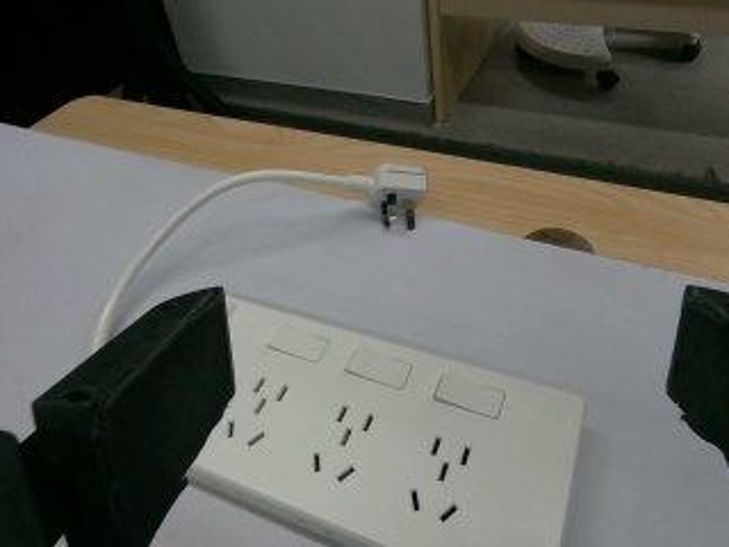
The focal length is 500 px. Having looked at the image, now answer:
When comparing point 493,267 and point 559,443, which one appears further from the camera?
point 493,267

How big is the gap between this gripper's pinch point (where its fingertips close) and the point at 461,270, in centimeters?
19.2

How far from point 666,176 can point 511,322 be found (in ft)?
4.040

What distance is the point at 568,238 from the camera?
333 millimetres

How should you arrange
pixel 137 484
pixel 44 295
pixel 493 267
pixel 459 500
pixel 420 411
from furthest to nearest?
pixel 44 295 → pixel 493 267 → pixel 420 411 → pixel 459 500 → pixel 137 484

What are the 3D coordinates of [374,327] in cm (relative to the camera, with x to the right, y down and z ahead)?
(0.7, 3.0, 28.0)

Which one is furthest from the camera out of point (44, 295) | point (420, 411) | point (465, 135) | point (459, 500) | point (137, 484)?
point (465, 135)

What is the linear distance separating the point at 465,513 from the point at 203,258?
236 mm

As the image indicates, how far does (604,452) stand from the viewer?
0.700 ft

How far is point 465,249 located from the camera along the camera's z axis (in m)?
0.310

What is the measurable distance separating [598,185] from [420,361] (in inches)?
8.97

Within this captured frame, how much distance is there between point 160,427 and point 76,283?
0.315 metres

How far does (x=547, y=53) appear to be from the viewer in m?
1.580

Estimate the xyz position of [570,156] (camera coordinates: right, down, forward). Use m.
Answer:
(0.581, -0.330, 1.346)

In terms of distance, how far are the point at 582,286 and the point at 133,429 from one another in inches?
10.31

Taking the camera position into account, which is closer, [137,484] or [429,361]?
[137,484]

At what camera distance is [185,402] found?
0.256ft

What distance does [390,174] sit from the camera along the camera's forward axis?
1.037ft

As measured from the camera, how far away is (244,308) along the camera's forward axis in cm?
27.1

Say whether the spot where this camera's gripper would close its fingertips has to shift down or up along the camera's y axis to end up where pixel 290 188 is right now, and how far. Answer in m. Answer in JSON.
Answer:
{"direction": "up", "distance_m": 0.071}

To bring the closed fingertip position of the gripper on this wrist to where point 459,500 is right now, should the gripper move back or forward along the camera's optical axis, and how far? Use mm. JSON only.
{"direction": "forward", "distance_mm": 77}

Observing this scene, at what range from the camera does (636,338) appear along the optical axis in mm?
249

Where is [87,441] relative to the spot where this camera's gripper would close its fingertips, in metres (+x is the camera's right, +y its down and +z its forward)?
(-0.051, 0.013, -0.051)

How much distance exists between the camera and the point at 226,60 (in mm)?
1700

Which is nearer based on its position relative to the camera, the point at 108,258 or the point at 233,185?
the point at 233,185

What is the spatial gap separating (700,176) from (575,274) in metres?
1.225

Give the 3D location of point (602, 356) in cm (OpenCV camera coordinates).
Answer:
(12.3, 4.3, 24.5)
